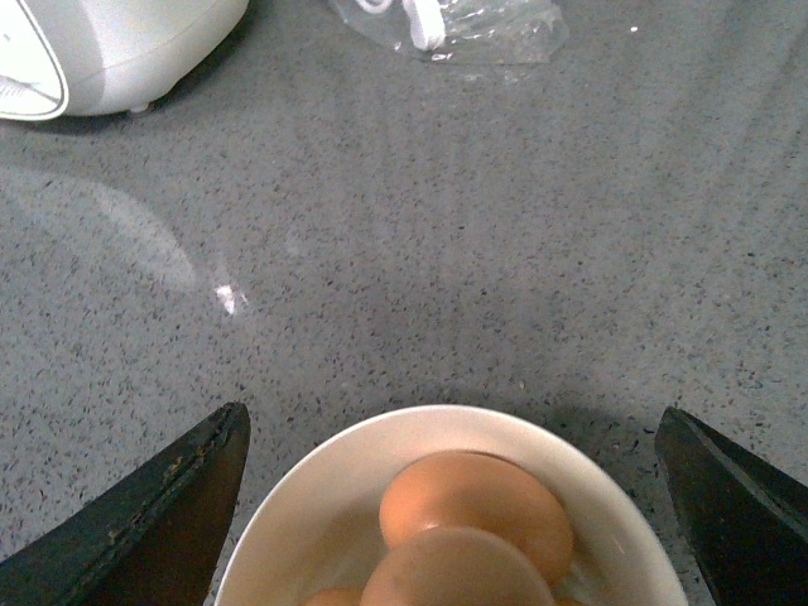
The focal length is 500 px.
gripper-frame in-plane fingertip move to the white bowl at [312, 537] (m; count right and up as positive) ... -0.03, -0.06
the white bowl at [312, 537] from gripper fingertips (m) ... 0.07
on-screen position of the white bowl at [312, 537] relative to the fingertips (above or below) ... below
